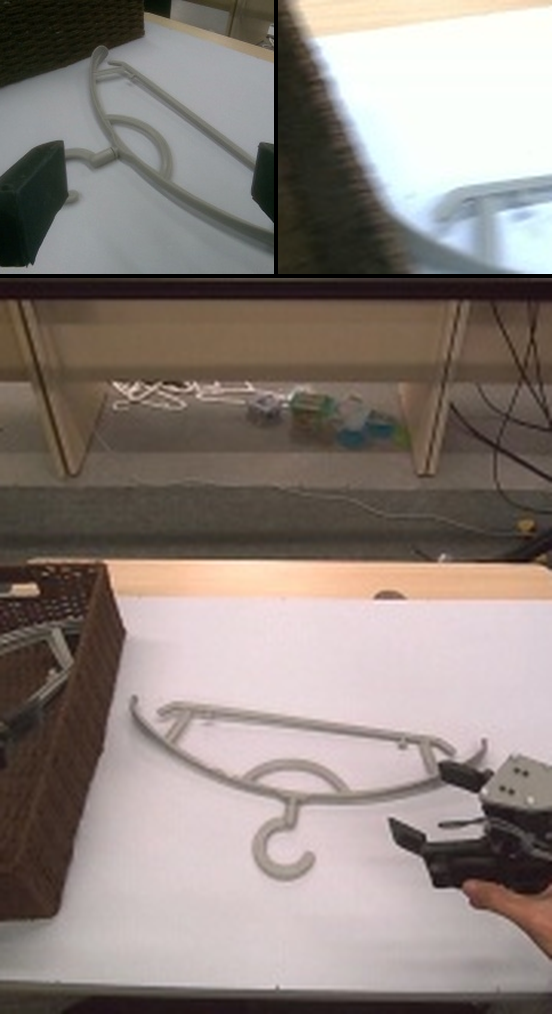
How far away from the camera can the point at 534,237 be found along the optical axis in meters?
0.36

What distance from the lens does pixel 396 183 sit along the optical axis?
377mm

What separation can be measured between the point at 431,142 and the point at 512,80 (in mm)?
105

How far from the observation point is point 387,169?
1.258ft

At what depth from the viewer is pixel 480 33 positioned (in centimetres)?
51.0

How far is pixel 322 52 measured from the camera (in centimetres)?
46.4

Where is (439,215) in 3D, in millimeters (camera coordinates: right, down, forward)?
(15, 47, 362)

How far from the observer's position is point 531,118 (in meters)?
0.44

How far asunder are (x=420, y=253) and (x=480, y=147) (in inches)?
3.96

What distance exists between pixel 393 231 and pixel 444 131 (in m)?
0.22

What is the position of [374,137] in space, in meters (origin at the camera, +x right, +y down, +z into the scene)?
(-0.027, 0.000, 0.403)

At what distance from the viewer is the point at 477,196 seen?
374mm

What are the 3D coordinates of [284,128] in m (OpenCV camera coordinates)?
(-0.077, -0.005, 0.351)

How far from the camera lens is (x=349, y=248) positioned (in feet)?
0.81

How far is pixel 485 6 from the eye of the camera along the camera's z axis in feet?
1.88
